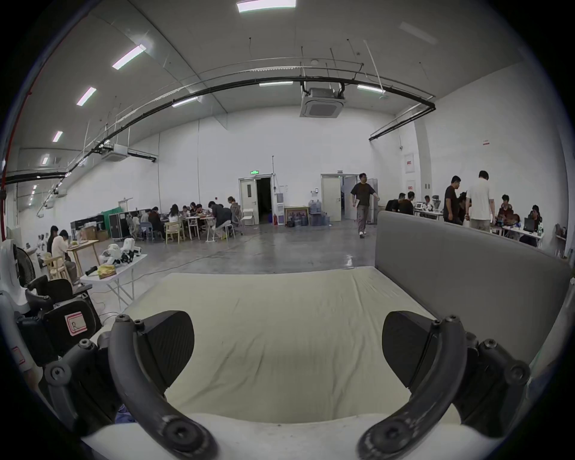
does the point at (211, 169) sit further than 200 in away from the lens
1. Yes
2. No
1.
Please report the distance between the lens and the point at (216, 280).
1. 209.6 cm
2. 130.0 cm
2.
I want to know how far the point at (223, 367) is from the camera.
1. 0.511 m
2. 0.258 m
1.
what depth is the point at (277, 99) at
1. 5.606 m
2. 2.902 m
1.
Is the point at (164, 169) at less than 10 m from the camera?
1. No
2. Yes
2.
